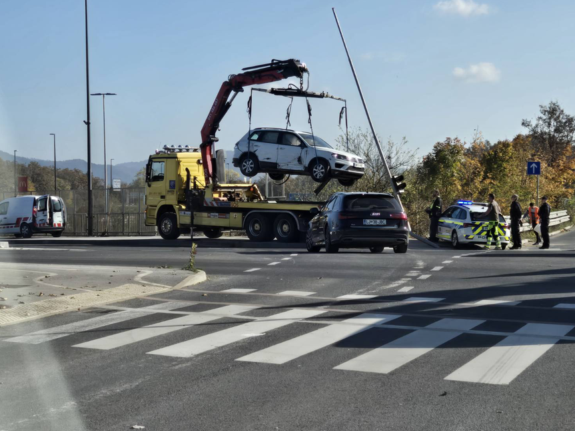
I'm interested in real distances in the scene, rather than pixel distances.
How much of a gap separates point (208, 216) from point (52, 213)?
13303mm

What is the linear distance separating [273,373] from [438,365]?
146 cm

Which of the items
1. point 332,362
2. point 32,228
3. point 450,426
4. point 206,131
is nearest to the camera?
point 450,426

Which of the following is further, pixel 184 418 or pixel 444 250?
pixel 444 250

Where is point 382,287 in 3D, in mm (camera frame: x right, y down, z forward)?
(1562, 1188, 12994)

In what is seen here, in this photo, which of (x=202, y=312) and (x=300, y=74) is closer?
(x=202, y=312)

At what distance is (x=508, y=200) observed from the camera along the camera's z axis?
3745 cm

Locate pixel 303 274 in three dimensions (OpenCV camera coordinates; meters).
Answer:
(0.31, 1.14, 15.14)

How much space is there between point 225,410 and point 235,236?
29.1m

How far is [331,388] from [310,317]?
12.0ft

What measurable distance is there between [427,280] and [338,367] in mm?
7496

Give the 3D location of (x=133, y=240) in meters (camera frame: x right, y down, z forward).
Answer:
(-6.07, 1.00, 31.16)

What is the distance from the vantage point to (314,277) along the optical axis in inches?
577

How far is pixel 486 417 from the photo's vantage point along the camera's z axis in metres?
5.23

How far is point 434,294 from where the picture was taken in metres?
12.0

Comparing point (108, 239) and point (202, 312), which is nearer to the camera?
point (202, 312)

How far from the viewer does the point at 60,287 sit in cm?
1235

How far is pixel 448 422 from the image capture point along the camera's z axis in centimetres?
513

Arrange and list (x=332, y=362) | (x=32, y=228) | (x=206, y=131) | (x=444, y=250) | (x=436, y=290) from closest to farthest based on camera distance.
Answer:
(x=332, y=362) → (x=436, y=290) → (x=444, y=250) → (x=206, y=131) → (x=32, y=228)

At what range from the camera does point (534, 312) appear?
10.2 m

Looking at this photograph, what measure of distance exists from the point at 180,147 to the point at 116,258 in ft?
33.0

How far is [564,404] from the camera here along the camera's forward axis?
5560 millimetres

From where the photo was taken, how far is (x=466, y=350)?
24.7 feet
